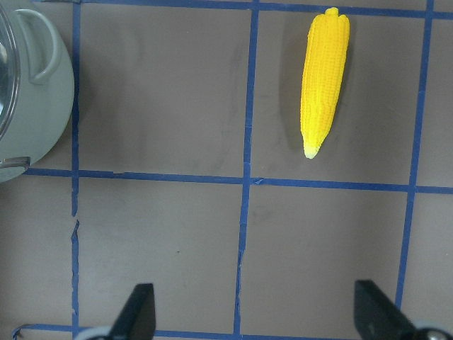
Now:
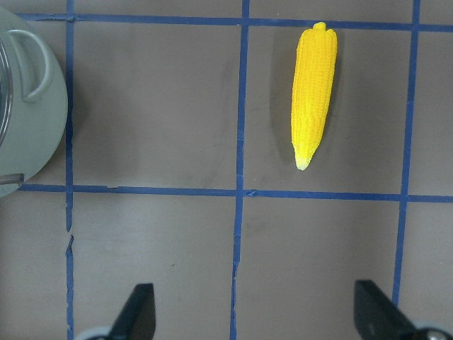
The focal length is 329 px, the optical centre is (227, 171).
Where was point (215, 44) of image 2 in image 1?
[224, 29]
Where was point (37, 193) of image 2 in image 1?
[42, 177]
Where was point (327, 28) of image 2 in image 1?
[339, 14]
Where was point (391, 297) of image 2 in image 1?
[395, 289]
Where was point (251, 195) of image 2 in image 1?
[258, 183]
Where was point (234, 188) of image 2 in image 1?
[241, 175]
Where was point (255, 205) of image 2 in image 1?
[261, 193]
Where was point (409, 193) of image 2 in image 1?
[417, 183]
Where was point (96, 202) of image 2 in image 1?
[102, 187]
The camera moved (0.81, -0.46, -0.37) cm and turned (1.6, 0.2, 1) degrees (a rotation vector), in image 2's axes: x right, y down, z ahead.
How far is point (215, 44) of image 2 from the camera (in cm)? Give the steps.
Same point in image 1: (224, 29)
Lens distortion: small
Without the rotation = (224, 29) rotated by (-1.6, -0.2, -1) degrees = (221, 40)
Parallax in x = 221 − 215 = 6 px, too small to triangulate
Estimated depth ≈ 44.9 cm
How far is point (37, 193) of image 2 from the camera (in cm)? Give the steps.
Same point in image 1: (42, 177)
Lens distortion: small
Without the rotation = (42, 177) rotated by (-1.6, -0.2, -1) degrees = (41, 189)
Parallax in x = 41 − 37 = 4 px, too small to triangulate
Estimated depth ≈ 46.8 cm
